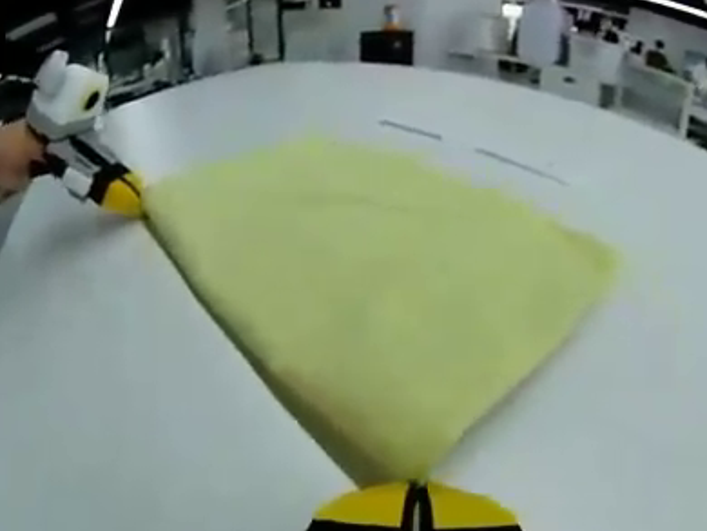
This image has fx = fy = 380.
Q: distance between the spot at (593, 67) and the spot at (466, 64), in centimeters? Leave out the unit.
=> 114.7
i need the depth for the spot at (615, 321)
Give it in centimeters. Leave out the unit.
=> 17.8
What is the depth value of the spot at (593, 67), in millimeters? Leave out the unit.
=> 1741
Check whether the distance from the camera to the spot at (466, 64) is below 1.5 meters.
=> No
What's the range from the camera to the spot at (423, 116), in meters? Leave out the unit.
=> 0.557
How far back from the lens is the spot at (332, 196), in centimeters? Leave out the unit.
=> 29.9
